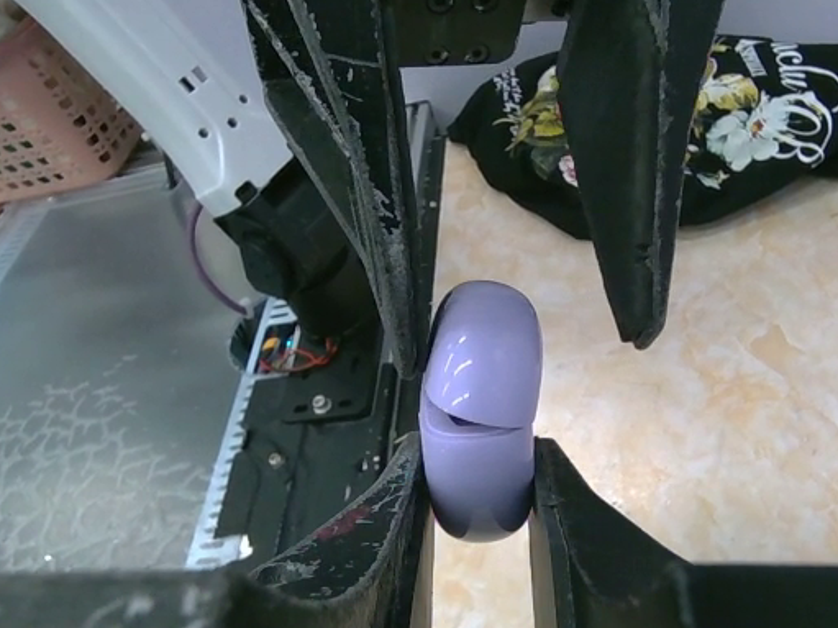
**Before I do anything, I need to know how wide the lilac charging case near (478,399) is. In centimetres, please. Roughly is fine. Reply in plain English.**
Probably around 2 cm.

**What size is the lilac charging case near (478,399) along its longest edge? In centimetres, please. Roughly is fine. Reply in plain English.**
It measures roughly 5 cm.

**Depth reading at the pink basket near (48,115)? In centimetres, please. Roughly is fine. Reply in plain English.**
69 cm, roughly.

